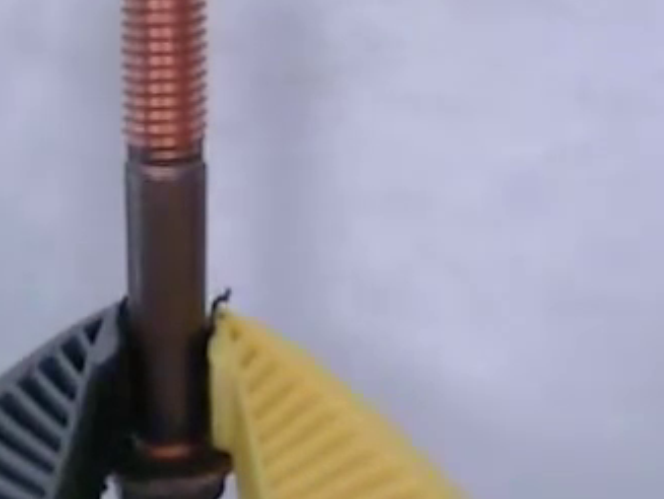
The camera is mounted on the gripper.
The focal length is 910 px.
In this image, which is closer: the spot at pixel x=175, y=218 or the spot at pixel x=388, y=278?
The spot at pixel x=175, y=218.
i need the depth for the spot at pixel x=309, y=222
~5.9 inches.
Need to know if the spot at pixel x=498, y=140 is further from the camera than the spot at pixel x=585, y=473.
No.
